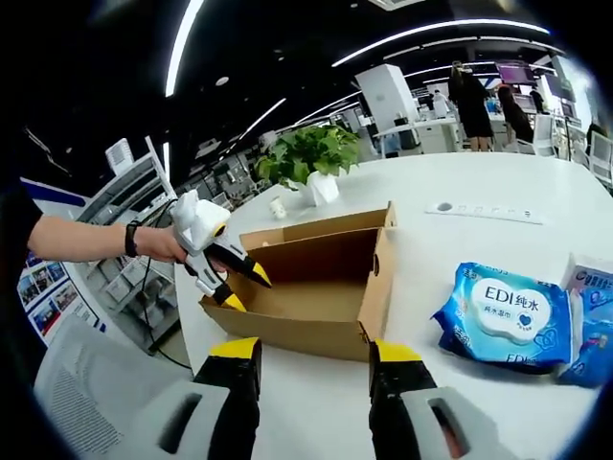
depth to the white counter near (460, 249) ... 277 mm.
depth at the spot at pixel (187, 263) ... 254 mm.
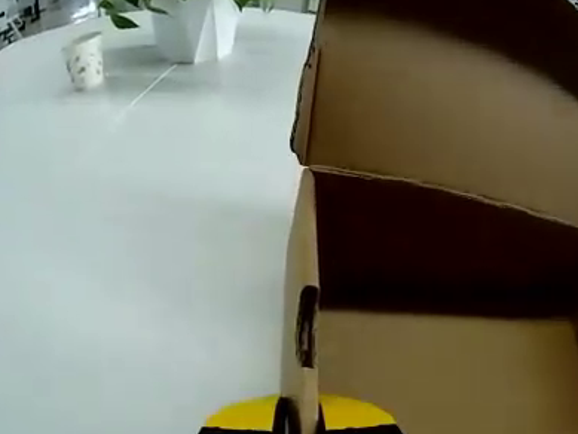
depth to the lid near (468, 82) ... 152 mm.
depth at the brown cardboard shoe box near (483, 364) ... 159 mm.
